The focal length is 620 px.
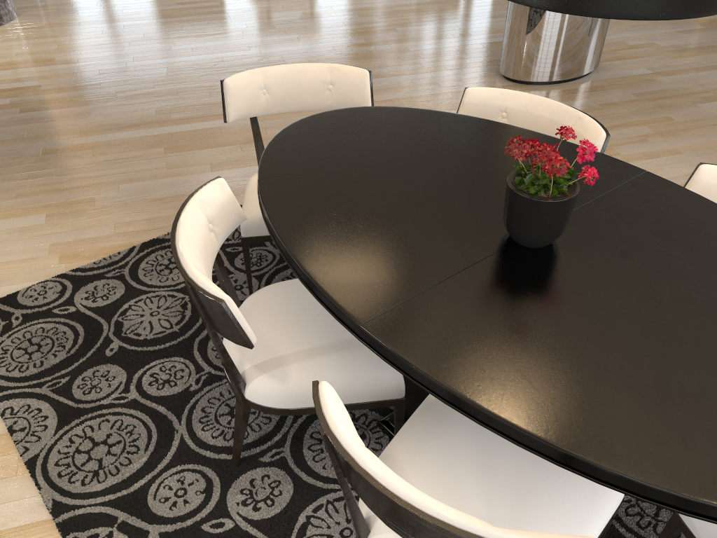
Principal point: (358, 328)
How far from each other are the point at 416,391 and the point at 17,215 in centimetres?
248

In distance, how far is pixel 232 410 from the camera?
2.24 metres

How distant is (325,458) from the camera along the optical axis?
2.09 meters

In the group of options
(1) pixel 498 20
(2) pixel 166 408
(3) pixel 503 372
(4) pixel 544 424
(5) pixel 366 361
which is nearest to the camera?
(4) pixel 544 424

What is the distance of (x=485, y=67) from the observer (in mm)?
4831

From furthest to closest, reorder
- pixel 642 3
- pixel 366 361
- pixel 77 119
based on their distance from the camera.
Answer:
pixel 77 119
pixel 366 361
pixel 642 3

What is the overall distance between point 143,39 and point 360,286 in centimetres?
484

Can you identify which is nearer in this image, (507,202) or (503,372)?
(503,372)

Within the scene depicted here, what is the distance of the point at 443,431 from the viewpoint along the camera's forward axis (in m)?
1.63

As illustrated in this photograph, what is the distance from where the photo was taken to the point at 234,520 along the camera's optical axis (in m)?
1.91

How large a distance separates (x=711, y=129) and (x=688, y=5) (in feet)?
11.4

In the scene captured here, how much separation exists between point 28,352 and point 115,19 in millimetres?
4527

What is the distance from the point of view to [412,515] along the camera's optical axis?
1071 mm

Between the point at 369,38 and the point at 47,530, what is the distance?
4.78m

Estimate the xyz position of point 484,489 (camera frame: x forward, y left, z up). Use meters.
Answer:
(1.50, -0.31, -0.39)

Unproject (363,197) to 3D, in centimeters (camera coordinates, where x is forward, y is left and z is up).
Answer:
(189, -1, 40)

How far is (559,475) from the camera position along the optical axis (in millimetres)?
1528

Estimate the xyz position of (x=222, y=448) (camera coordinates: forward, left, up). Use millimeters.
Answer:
(2115, 466, -412)

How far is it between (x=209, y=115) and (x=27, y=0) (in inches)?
143

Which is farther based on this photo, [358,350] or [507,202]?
[358,350]

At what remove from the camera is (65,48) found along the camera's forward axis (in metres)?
5.17

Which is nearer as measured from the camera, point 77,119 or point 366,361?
point 366,361

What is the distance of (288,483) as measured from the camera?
2.01 m
